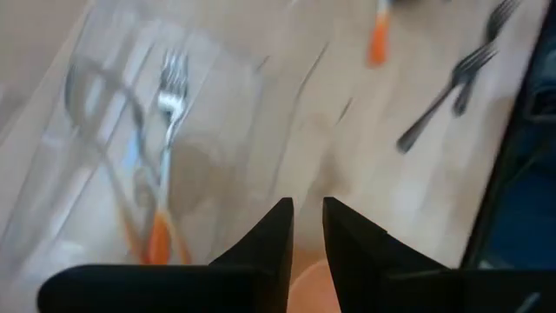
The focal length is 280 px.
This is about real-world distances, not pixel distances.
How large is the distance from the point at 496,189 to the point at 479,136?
72mm

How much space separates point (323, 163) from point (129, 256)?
191 millimetres

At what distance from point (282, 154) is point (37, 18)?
21.5 cm

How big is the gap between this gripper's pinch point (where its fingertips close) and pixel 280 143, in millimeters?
163

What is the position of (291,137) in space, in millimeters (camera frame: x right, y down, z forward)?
(10, -21, 272)

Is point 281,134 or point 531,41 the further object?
point 531,41

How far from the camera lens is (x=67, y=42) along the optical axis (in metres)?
0.210

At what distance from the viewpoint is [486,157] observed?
1.200ft

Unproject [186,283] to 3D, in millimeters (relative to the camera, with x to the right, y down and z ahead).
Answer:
(-12, 16, 35)

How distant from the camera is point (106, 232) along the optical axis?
0.221m

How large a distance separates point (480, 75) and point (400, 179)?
0.606 ft

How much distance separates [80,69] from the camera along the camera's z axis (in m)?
0.213

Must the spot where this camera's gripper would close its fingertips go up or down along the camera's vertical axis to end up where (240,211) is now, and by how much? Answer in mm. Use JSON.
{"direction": "down", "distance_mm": 28}

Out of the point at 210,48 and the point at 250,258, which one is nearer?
the point at 250,258

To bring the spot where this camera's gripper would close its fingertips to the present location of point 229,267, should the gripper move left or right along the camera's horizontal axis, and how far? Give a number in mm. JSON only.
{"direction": "left", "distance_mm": 17}

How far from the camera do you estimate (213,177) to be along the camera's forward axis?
0.248m

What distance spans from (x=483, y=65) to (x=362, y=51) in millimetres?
186

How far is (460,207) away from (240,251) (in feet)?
1.229

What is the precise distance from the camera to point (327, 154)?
28.6cm

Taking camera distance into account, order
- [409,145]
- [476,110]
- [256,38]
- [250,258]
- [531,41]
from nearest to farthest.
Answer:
[250,258], [256,38], [409,145], [476,110], [531,41]

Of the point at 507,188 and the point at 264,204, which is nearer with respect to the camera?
the point at 264,204

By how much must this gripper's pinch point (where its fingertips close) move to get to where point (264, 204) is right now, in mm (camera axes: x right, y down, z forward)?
(-25, 23, 155)

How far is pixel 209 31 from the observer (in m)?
0.245

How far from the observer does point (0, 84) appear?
0.648ft

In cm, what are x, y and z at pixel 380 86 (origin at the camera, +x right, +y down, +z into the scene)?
(10.8, -8.0, 30.6)

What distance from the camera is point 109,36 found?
8.63 inches

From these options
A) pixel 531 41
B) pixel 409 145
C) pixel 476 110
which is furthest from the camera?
pixel 531 41
